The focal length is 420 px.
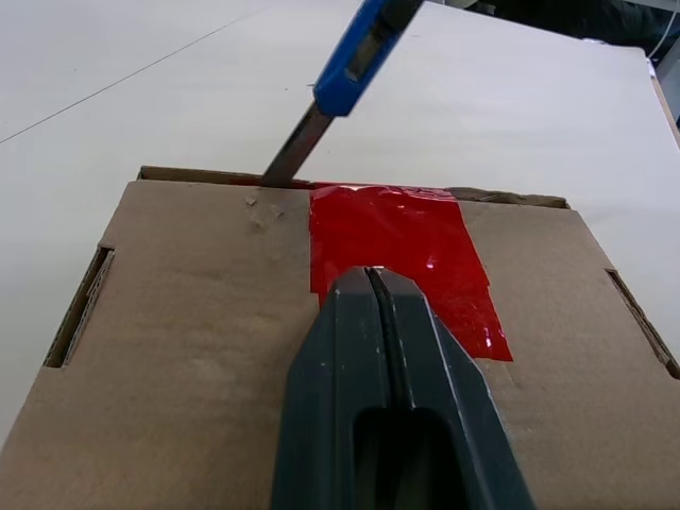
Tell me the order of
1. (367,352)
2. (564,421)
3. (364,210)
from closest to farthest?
(367,352) → (564,421) → (364,210)

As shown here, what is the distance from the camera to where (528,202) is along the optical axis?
0.493ft

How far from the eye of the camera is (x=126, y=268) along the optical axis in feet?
0.34

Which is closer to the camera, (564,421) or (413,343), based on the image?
(413,343)

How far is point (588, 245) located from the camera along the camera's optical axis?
13.3 centimetres

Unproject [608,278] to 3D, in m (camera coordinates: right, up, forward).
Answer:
(0.080, -0.007, 0.124)

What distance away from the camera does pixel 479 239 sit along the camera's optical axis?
0.13 metres

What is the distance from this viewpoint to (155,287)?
3.99 inches

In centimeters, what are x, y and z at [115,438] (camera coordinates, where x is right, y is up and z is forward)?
(-4.2, -3.4, 7.8)

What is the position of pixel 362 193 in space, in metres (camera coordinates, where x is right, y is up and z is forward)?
(0.007, 0.019, 0.129)

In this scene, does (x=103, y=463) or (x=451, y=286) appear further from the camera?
(x=451, y=286)

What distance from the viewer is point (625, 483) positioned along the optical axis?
0.08 meters

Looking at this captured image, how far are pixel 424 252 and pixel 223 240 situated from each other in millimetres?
55

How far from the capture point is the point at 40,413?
3.07 inches

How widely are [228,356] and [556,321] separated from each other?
0.08 m

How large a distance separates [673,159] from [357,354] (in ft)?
1.15

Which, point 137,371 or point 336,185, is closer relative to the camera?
point 137,371

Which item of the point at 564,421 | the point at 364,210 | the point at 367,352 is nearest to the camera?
the point at 367,352

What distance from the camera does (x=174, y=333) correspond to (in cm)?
9.4

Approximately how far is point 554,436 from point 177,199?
0.369ft

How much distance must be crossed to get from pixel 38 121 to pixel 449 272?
272 mm

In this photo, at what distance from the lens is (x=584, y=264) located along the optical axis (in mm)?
127

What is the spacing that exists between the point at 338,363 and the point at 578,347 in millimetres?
74
